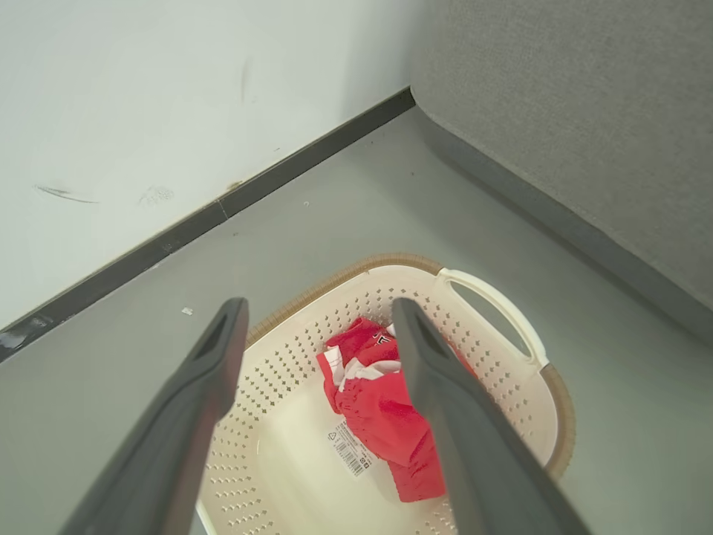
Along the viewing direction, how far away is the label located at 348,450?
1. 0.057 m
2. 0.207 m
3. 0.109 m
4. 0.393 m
4.
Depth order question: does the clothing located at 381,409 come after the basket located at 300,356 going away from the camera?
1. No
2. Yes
1.
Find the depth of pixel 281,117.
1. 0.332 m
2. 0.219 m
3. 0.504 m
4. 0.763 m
3.
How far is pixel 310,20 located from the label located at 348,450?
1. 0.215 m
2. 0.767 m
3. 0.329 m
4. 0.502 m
4.
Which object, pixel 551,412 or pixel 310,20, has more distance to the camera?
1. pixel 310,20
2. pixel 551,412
1.
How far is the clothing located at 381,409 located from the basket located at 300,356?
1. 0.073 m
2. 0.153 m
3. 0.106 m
3.
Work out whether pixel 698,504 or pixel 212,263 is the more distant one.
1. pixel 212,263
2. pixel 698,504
1.
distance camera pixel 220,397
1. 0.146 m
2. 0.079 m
2.
